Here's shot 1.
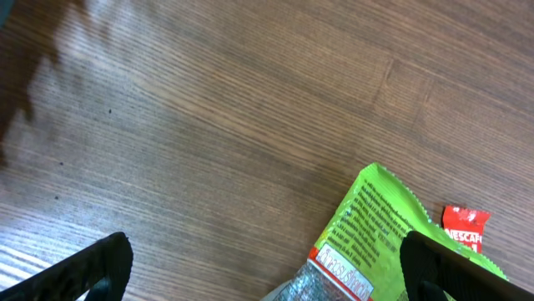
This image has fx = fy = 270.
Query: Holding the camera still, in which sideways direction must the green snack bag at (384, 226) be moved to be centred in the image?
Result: Left.
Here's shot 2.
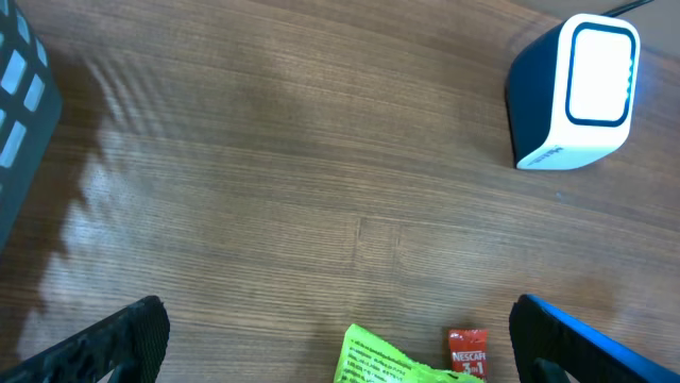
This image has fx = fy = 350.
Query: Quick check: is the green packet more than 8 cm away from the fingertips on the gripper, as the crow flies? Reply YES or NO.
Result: YES.
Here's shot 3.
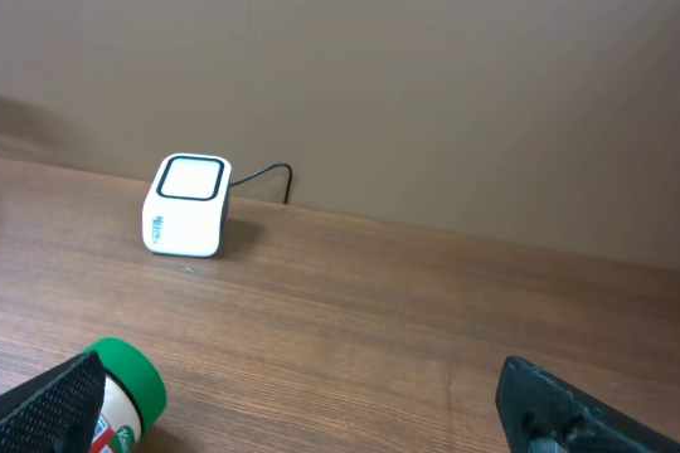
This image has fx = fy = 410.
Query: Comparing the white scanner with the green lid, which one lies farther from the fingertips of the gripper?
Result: The white scanner.
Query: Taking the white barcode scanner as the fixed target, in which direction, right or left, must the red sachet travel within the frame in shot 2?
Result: Right.
